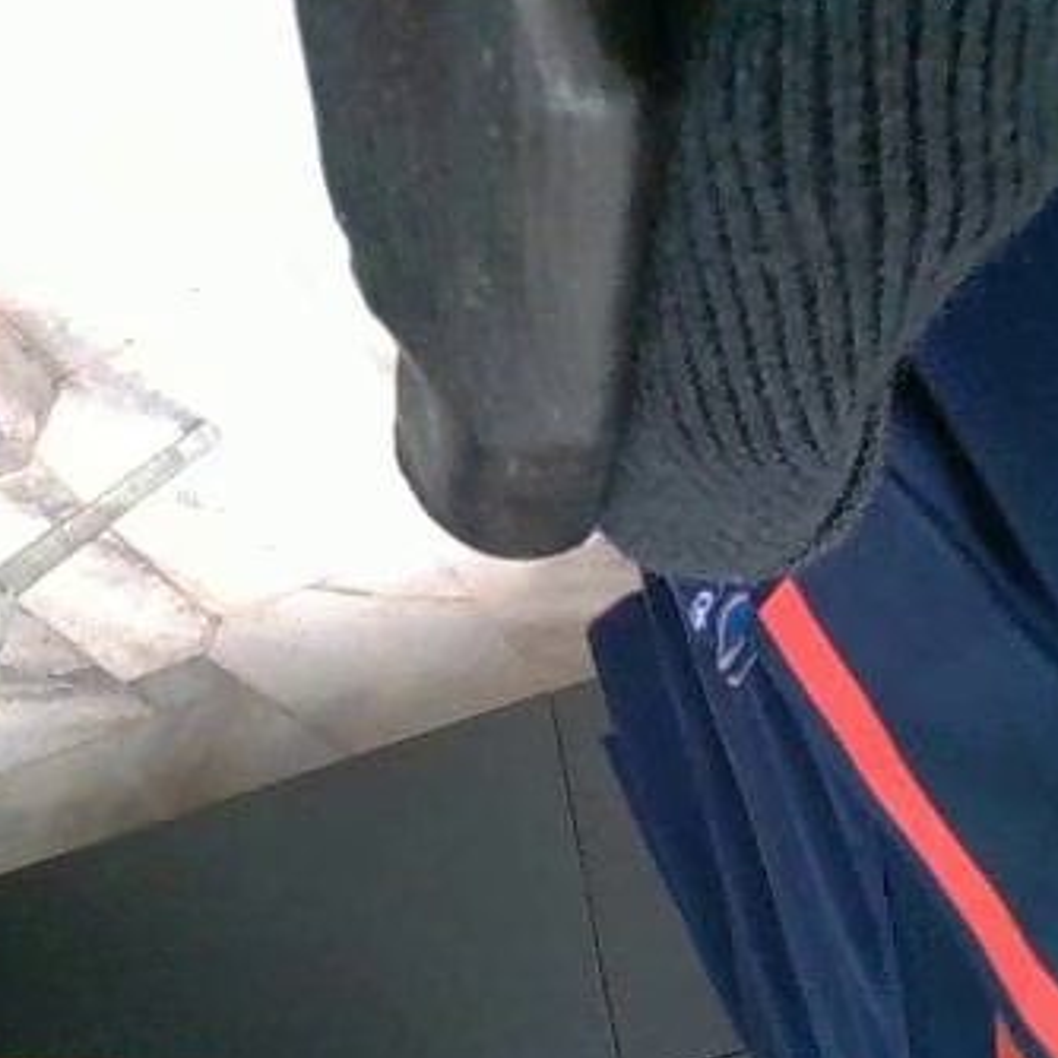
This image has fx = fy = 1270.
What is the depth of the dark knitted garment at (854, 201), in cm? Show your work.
Real span ≈ 1.9 cm
Edge pixels: (674, 158), (1006, 239)
Apparent span = √((1006 - 674)² + (239 - 158)²) = 342 px
Depth = focal length × real span / apparent span = 1270 × 1.9 / 342 = 7.1 cm
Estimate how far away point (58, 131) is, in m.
0.80
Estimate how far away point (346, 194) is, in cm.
7.9
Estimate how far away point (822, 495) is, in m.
0.08
